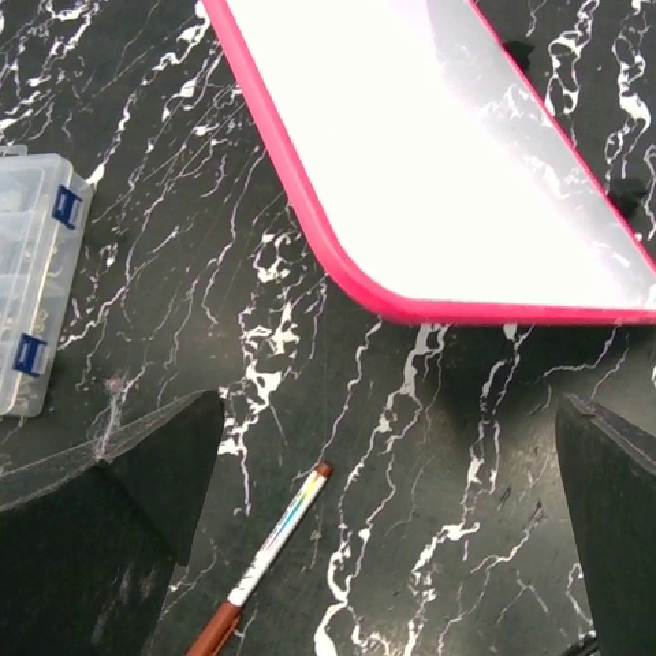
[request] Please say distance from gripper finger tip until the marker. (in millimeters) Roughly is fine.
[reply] 285
